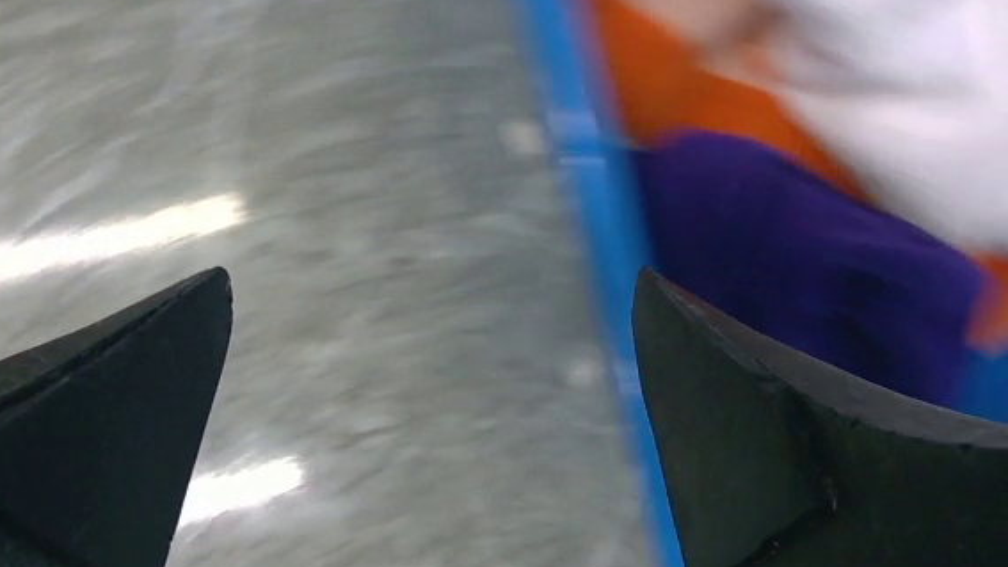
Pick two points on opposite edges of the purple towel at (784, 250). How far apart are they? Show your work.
Physical size ~ 13.4 cm
Endpoints: (641, 174), (968, 349)
Size in the image = sqrt((968 - 641)**2 + (349 - 174)**2) = 371 px
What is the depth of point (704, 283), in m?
0.252
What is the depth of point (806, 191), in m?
0.236
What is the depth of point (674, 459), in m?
0.122
